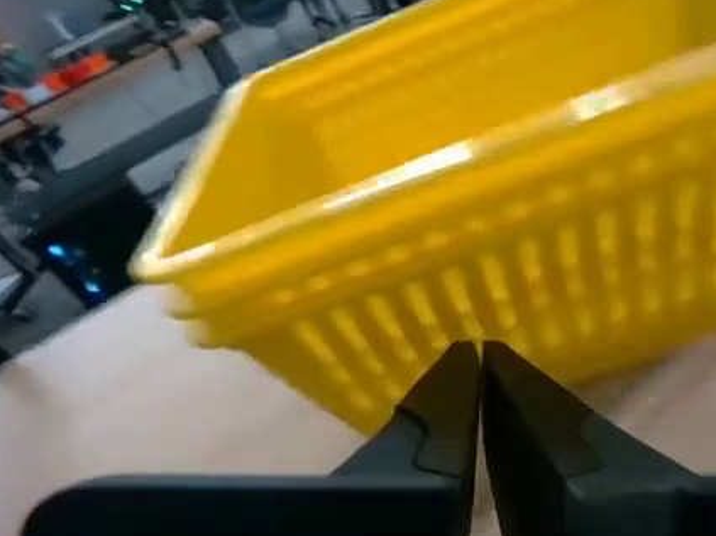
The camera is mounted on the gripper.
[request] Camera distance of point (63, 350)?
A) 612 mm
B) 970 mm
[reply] A
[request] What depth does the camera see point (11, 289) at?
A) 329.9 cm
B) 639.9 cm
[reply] A
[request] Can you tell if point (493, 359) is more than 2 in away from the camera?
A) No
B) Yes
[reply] B
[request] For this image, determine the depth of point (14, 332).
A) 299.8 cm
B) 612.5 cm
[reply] A
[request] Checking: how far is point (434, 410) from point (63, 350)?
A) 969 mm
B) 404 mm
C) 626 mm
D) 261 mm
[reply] C
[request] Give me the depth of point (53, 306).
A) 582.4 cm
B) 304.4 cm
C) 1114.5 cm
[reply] B
